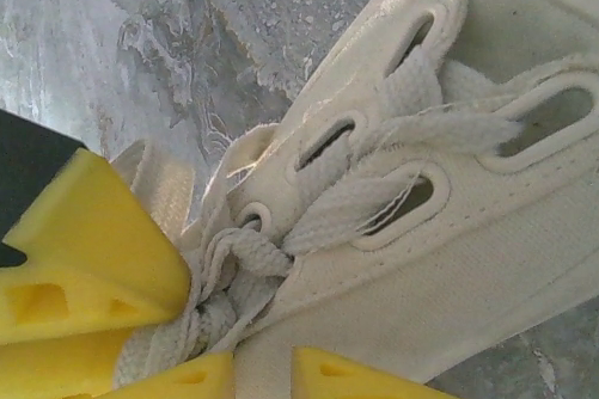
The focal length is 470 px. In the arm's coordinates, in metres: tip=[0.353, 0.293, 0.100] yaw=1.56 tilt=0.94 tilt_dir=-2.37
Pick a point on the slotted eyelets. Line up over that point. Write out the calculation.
Slotted eyelets: at (543, 117)
Spot straight below the gripper: (438, 331)
Offset right in the image ≈ 0.049 m
Offset up in the image ≈ 0.048 m
Image right, in the arm's axes = (cos(yaw), sin(yaw)) = (cos(1.56), sin(1.56)) = (0.011, 1.000)
Image up, in the arm's axes = (-sin(yaw), cos(yaw)) = (-1.000, 0.011)
Move = offset right × image right + offset up × image up = 0.049 × (0.011, 1.000) + 0.048 × (-1.000, 0.011) = (-0.047, 0.050) m
Goal = tip + move = (0.353, 0.293) + (-0.047, 0.050) = (0.306, 0.343) m
Length of the move = √((-0.047)² + 0.050²) = 0.069 m
Lined up before the move (within 0.02 m)? 0.069 ≥ 0.02, so no
